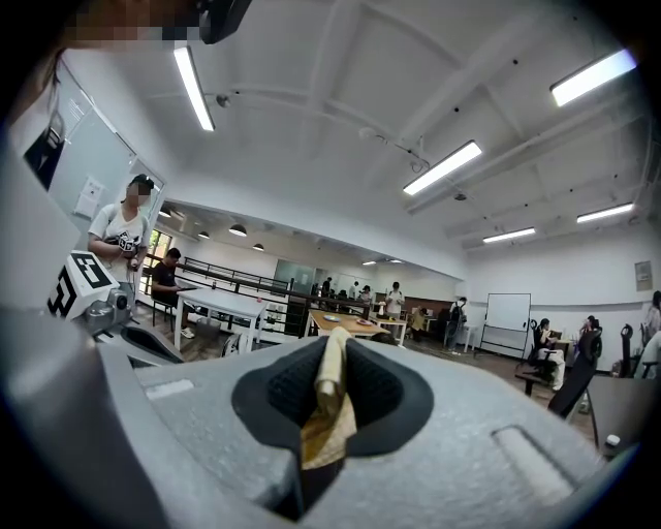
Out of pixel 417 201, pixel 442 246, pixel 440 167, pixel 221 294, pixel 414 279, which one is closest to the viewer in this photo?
pixel 440 167

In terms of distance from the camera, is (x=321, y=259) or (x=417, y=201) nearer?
(x=417, y=201)

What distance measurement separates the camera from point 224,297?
1.997 m

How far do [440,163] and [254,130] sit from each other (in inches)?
135.03

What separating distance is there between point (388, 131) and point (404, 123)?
0.312m

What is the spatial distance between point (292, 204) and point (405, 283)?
17.636 feet

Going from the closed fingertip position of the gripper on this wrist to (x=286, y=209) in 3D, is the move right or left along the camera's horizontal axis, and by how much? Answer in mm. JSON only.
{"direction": "left", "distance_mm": 935}

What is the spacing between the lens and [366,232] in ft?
11.655

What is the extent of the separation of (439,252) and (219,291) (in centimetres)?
558.6

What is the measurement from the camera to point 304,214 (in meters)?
3.163

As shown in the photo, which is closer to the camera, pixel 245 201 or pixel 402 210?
pixel 245 201

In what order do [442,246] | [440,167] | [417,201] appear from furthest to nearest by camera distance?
[442,246], [417,201], [440,167]

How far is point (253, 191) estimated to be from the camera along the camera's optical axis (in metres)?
2.891

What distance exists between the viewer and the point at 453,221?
3808mm

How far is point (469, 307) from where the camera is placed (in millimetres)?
4030

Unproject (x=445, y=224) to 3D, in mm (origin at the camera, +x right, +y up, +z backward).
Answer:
(3458, 1093, -4103)

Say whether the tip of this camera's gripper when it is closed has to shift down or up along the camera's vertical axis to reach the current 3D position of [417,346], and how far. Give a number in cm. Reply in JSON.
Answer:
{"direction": "down", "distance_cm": 257.9}

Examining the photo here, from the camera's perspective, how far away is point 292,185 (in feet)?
10.320

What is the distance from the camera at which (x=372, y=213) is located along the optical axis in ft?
12.024

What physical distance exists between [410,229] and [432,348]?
359.4 cm

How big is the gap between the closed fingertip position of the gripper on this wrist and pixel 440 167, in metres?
2.405

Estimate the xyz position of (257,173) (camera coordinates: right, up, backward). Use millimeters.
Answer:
(-1616, 1894, -2937)

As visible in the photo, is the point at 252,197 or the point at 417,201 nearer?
the point at 252,197

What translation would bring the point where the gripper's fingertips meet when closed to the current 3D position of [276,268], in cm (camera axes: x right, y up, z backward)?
(-188.9, -20.5, -499.5)

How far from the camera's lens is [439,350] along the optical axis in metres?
3.652

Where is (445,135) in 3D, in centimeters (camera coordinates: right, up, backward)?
(186.3, 205.3, -181.6)

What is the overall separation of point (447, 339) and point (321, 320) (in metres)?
4.660
